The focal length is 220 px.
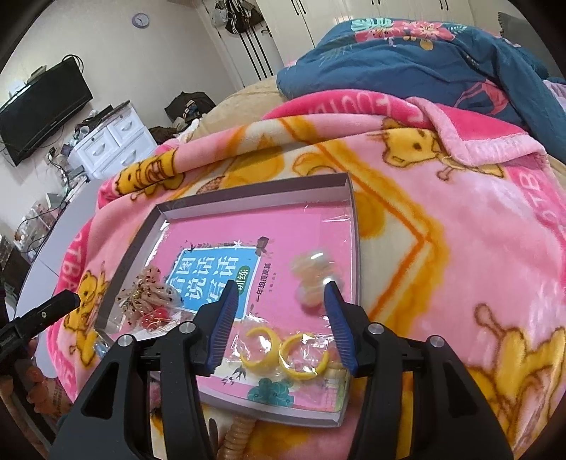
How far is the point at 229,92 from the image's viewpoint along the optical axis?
266.0cm

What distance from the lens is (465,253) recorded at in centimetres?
14.6

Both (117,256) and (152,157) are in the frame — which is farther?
(152,157)

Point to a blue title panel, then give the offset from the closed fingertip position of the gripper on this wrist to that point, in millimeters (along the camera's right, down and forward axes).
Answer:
(212, 276), offset (-78, 12, 99)

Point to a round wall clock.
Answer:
(140, 19)

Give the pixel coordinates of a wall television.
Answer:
(42, 103)

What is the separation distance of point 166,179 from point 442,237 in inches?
20.15

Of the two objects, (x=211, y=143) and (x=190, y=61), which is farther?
(x=190, y=61)

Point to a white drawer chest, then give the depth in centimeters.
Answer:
(113, 141), 100.5 centimeters

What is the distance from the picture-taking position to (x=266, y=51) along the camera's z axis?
2.187 metres

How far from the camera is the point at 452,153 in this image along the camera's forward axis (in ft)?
0.701

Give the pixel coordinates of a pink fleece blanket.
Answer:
[460, 247]

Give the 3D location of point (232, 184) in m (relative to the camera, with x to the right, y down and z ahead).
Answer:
(-0.082, -0.081, 0.350)

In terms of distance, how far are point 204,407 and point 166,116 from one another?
235.1 cm

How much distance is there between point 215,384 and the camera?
151 mm

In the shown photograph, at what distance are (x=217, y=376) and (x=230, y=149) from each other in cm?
34.5

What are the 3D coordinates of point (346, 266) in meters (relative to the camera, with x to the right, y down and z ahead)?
(0.060, 0.031, 0.190)

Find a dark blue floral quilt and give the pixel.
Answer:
(424, 46)

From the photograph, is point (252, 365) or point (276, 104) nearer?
point (252, 365)

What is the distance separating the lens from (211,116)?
2.739ft

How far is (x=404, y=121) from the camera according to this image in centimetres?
28.2

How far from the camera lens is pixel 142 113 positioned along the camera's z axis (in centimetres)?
146.6

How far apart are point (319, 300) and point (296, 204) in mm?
129
